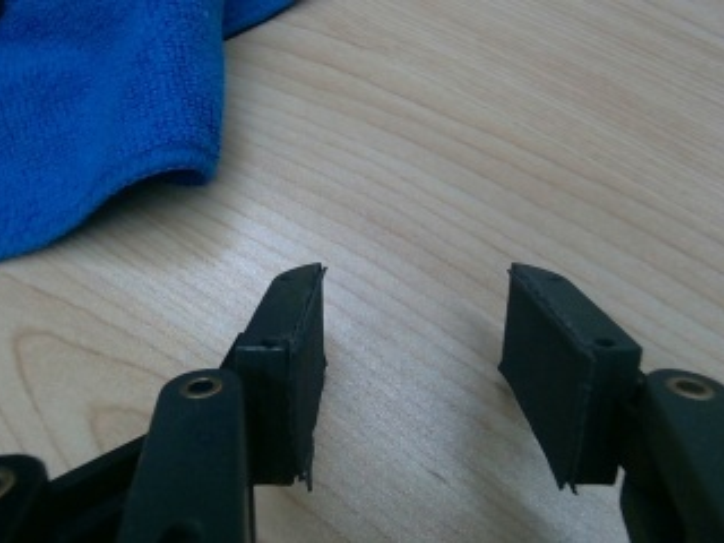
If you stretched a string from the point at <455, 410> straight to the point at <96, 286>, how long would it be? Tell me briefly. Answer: Roughly 9.2 centimeters in a straight line.
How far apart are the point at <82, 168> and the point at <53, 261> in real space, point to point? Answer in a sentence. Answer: It comes to 2.5 centimeters.
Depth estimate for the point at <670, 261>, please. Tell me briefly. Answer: Maybe 12.6 centimeters.
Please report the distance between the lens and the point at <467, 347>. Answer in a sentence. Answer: It's 11.6 centimeters away.
